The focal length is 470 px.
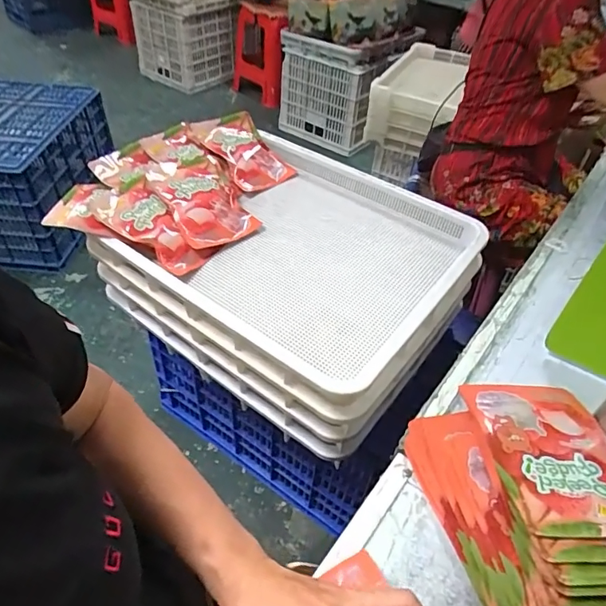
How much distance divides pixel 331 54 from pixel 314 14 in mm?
160

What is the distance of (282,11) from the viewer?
6.691ft

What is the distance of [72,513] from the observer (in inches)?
10.31

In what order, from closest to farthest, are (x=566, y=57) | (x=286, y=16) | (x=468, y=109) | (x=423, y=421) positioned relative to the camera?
(x=423, y=421), (x=566, y=57), (x=468, y=109), (x=286, y=16)

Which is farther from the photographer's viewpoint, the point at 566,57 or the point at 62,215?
the point at 566,57

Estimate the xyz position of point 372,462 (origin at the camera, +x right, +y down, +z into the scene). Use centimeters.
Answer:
(13.8, 31.5, 92.9)

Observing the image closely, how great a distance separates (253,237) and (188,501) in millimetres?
591

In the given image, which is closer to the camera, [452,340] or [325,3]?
[452,340]

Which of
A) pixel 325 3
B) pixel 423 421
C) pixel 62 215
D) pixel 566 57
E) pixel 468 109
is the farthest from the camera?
pixel 325 3

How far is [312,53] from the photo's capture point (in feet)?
6.585

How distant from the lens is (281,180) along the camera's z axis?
1028 millimetres

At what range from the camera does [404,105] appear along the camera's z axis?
140.4 cm

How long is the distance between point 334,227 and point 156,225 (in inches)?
13.67

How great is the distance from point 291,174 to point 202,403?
1.930 ft

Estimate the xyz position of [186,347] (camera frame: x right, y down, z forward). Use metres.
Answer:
(-0.217, 0.082, 0.870)

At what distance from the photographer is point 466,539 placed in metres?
0.485

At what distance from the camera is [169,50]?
98.87 inches

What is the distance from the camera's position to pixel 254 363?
0.725 metres

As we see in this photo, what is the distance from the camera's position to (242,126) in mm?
1052

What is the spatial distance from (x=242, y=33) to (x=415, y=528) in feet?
8.269

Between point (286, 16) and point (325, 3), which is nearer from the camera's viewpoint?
point (325, 3)

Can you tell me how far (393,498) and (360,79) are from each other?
6.010 feet

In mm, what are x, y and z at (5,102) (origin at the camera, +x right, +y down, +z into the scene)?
(-1044, -705, 1648)
